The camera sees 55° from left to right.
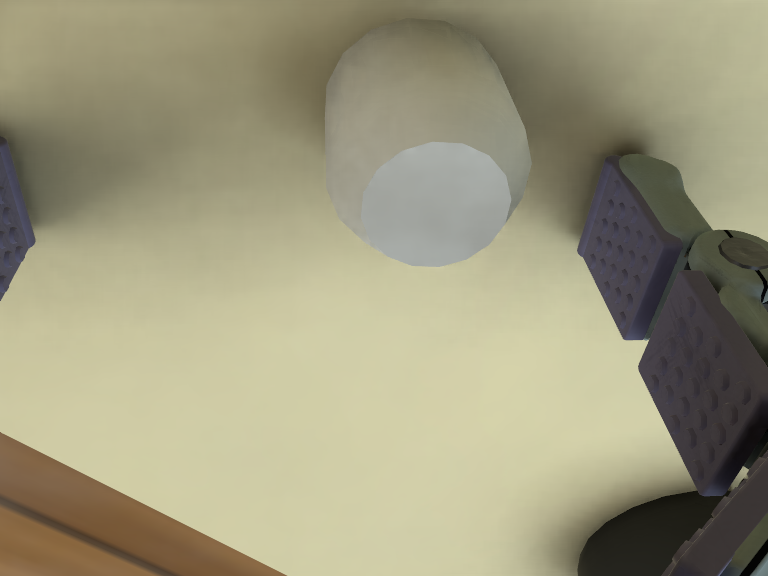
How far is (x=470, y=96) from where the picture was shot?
10.3 centimetres

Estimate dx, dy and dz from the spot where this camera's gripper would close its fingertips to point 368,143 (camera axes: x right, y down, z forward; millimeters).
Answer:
(10, -3, -36)

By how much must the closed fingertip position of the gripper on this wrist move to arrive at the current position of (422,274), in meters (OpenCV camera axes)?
(0.021, 0.015, 0.017)

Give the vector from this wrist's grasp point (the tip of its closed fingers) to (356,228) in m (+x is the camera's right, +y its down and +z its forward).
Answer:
(0.008, 0.009, -0.027)

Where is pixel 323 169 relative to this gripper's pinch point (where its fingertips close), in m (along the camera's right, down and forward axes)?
(0.001, -0.005, -0.001)

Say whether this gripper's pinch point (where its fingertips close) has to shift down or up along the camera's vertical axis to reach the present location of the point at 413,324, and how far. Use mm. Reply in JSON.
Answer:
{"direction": "down", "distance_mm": 26}

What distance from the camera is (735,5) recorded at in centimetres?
12.2

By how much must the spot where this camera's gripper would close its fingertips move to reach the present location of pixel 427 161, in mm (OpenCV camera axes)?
(19, 0, -37)

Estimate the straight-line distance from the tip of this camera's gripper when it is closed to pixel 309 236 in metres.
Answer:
0.012

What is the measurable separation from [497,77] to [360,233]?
1.32 inches

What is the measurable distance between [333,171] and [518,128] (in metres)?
0.028

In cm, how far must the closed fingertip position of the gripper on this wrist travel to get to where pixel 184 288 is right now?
3.8

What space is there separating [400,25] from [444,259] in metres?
0.039

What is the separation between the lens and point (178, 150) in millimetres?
133

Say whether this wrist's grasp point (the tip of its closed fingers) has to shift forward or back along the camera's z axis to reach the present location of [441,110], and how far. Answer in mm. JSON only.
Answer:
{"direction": "back", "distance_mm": 37}

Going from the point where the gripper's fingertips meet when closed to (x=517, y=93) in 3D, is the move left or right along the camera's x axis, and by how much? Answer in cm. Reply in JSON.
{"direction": "right", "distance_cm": 3.6}

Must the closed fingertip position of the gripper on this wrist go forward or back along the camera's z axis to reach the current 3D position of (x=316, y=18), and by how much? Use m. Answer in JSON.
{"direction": "back", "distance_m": 0.019}

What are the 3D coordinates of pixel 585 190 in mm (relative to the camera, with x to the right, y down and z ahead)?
(40, -19, 145)

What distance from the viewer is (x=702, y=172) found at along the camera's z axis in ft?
0.472

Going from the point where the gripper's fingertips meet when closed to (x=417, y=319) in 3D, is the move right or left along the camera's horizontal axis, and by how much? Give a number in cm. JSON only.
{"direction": "right", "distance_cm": 2.0}
